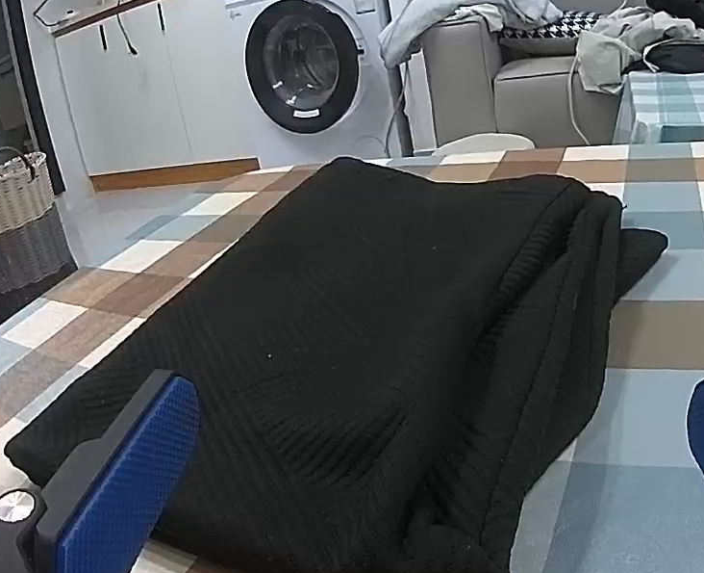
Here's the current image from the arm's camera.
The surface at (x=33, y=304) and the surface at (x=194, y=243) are 18.0 cm apart.
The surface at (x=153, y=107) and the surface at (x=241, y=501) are 297.6 cm apart.
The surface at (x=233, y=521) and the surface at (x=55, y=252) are 173.6 cm apart.
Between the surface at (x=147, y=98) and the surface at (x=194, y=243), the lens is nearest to the surface at (x=194, y=243).
